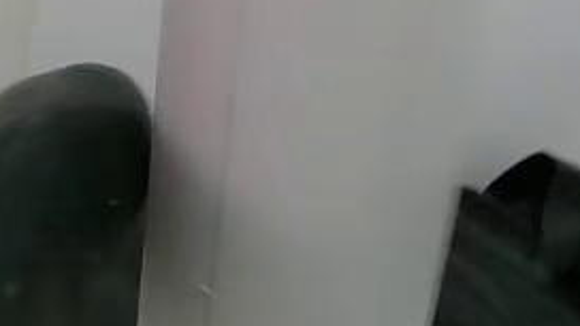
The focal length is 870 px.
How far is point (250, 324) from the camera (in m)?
0.089
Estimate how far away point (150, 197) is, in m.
0.092
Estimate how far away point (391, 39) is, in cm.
8.4
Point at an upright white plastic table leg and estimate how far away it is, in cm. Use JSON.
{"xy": [327, 58], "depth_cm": 8.2}
